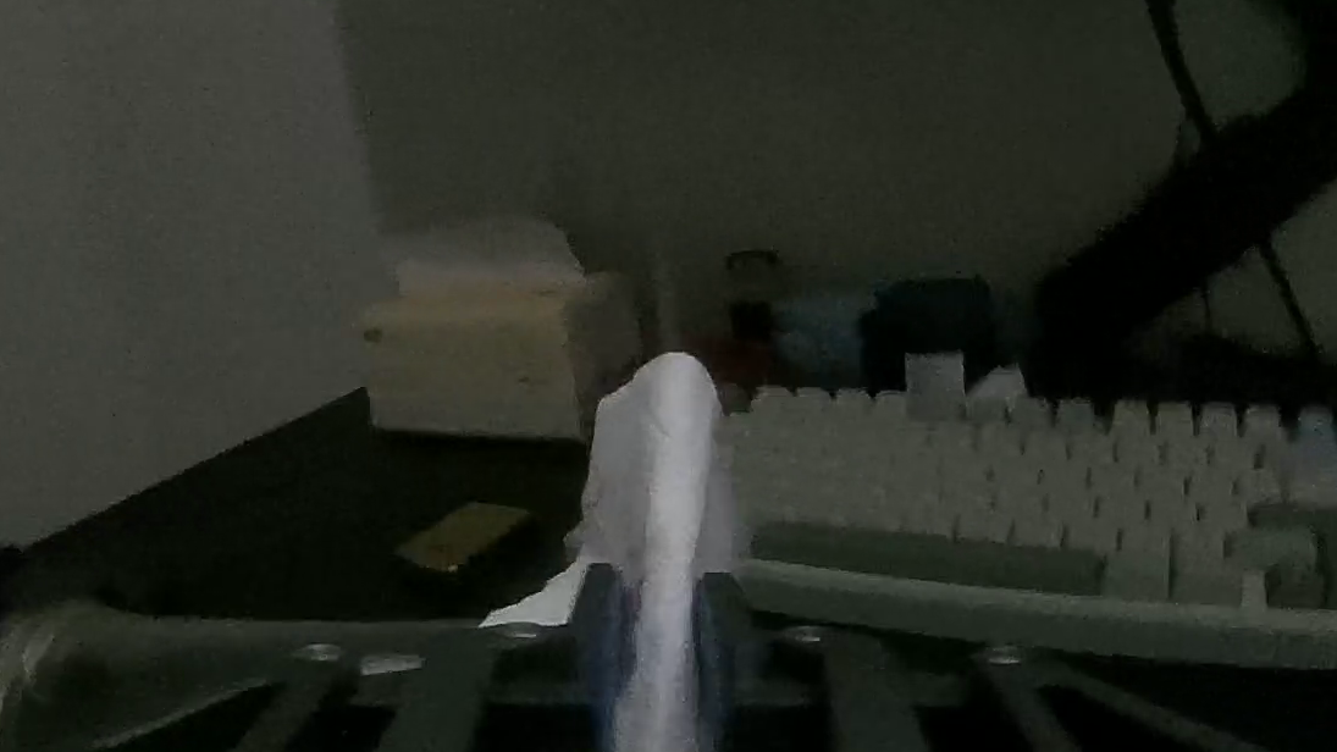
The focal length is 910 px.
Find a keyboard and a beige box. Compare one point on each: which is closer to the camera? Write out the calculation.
Keyboard: pixel (1219, 535), depth ≈ 24.5 cm
Beige box: pixel (486, 364), depth ≈ 47.9 cm
Compare the depths: 24.5 < 47.9
Answer: keyboard
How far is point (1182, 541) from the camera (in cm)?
24.7
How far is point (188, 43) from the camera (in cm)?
78.4
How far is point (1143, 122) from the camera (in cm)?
43.1
